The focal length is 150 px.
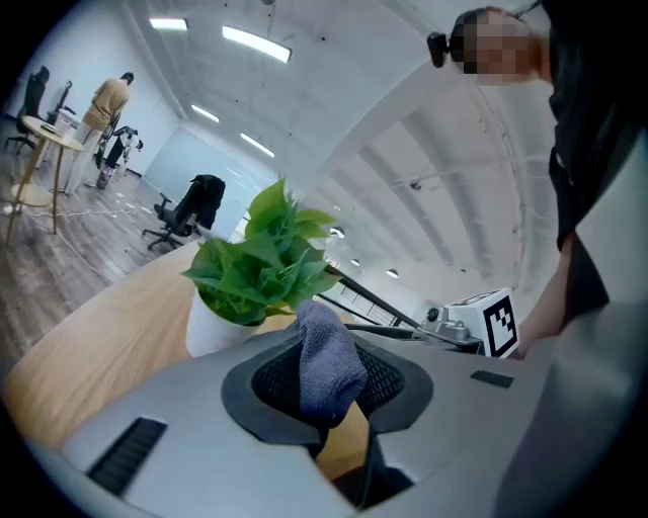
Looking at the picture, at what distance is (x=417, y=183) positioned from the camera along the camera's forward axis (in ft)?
6.934

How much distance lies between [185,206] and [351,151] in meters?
1.994

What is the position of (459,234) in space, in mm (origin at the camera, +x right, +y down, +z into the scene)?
(3770, -654, 3398)

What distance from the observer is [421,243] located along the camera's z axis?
16.347ft

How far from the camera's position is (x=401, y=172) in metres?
3.034

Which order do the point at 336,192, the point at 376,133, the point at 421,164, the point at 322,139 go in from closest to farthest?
the point at 376,133
the point at 421,164
the point at 322,139
the point at 336,192

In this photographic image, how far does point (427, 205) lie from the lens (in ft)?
11.122

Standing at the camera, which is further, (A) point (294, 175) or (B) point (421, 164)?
(A) point (294, 175)

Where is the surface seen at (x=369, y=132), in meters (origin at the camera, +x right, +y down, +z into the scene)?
(0.408, -1.125, 1.106)

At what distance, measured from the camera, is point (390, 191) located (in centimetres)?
371.0

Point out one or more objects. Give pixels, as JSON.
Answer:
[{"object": "cloth", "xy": [326, 364]}, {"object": "white pot", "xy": [211, 326]}]

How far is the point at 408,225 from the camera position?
14.901 feet

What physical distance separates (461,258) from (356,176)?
177.68 inches

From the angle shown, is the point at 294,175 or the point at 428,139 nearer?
the point at 428,139

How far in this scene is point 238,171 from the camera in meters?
4.401

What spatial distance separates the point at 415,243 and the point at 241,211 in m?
6.353

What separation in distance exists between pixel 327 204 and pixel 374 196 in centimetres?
224.0

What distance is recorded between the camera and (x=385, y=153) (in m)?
2.799
